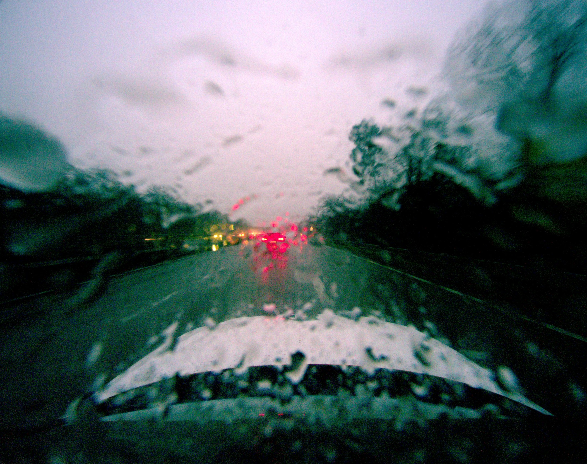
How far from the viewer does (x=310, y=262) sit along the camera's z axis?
5023 cm

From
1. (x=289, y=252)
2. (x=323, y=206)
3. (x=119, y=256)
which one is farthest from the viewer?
(x=323, y=206)

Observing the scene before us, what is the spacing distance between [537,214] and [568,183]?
917mm

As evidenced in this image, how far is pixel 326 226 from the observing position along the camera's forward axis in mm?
50135

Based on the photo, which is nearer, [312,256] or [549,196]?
[549,196]

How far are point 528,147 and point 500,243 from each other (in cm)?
235

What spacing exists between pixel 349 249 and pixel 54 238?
16970mm

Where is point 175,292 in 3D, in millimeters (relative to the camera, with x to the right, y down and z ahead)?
(-3191, 1591, 5719)

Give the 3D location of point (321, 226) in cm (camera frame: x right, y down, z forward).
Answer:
(552, -85, 5045)

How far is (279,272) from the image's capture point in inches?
337

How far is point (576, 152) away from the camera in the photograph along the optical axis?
508 cm

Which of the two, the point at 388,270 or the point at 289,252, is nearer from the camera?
the point at 388,270

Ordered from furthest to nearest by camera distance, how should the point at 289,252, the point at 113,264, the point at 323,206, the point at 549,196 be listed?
the point at 323,206 → the point at 289,252 → the point at 113,264 → the point at 549,196

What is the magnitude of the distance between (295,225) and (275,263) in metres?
35.0

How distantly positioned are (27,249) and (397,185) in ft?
91.0

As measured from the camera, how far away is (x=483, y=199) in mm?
5858

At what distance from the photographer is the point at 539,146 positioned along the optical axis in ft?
17.0

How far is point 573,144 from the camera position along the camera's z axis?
5069mm

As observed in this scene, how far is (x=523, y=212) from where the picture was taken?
5.40 m

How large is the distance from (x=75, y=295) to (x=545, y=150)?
39.4 feet

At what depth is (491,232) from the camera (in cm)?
581

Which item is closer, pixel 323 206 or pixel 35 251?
pixel 35 251

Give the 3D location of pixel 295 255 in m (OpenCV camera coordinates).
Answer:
(-0.17, 1.81, 16.22)
